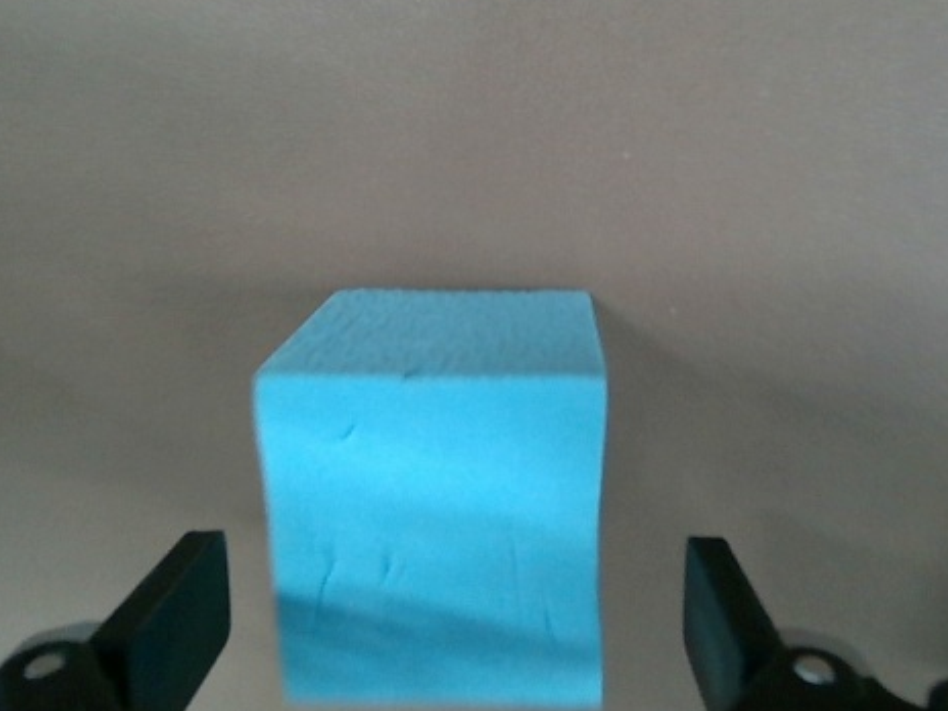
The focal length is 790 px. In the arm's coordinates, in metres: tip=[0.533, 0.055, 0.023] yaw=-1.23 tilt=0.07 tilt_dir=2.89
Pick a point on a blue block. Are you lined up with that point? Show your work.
Blue block: at (436, 489)
Where the gripper would land: (463, 554)
Offset right in the image ≈ -0.001 m
Offset up in the image ≈ 0.028 m
Image right, in the arm's axes = (cos(yaw), sin(yaw)) = (cos(-1.23), sin(-1.23)) = (0.334, -0.942)
Image up, in the arm's axes = (-sin(yaw), cos(yaw)) = (0.942, 0.334)
Move = offset right * image right + offset up * image up = -0.001 * (0.334, -0.942) + 0.028 * (0.942, 0.334) = (0.026, 0.010) m
Goal = tip + move = (0.533, 0.055) + (0.026, 0.010) = (0.559, 0.065) m
Length of the move = sqrt(0.026^2 + 0.010^2) = 0.028 m
Lined up (within 0.02 m)? 0.028 >= 0.02, so no
